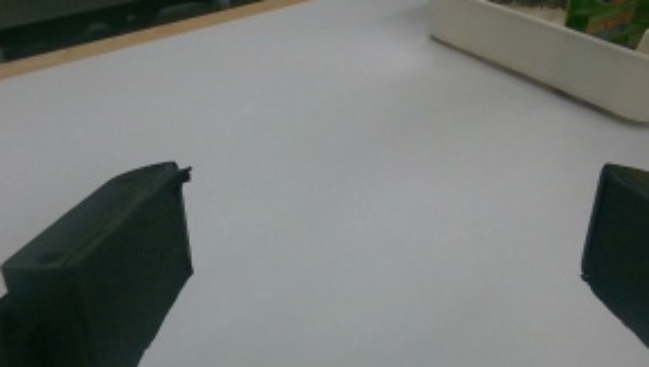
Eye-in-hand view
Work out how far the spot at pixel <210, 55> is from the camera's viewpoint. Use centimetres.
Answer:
Maybe 41.5 cm.
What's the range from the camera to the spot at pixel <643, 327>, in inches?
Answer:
Maybe 3.1 in.
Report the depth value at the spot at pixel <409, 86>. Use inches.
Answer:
That's 15.0 in.
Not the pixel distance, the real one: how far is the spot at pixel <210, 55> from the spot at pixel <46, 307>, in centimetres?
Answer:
About 37.3 cm, straight-line.
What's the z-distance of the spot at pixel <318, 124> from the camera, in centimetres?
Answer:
Looks like 33.4 cm.
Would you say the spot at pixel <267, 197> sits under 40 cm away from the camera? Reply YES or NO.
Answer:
YES.
